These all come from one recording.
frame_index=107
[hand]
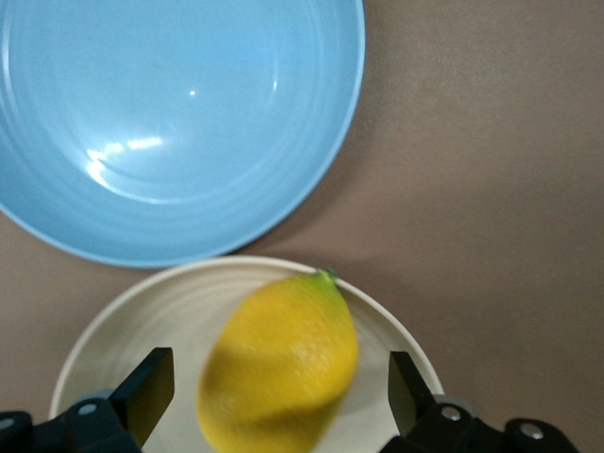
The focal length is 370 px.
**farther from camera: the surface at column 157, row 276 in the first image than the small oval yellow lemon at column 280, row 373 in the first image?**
yes

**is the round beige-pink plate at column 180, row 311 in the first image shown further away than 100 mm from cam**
yes

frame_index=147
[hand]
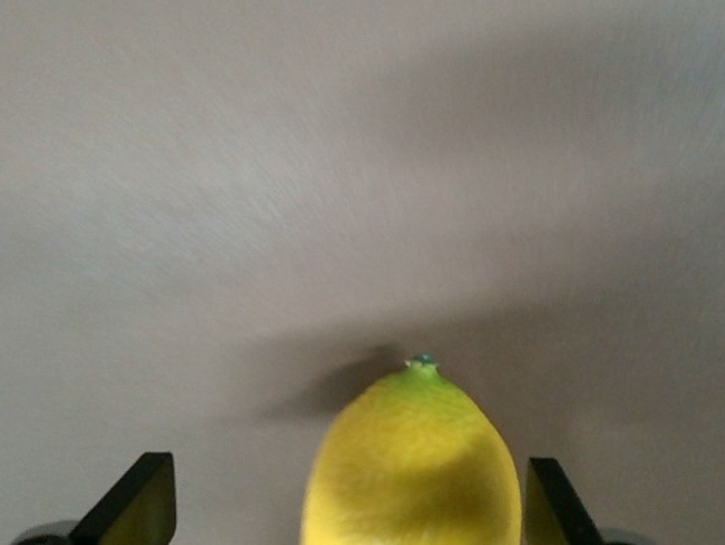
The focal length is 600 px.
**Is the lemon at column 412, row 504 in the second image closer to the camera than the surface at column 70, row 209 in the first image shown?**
yes

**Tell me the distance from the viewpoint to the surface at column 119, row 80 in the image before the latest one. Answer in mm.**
175 mm

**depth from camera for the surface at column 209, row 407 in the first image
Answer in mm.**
140 mm

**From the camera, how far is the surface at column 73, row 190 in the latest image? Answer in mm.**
207 mm

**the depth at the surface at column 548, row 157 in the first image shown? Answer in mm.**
177 mm

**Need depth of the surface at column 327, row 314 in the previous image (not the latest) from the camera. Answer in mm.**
141 mm

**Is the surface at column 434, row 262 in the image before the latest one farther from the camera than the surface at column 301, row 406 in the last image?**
no

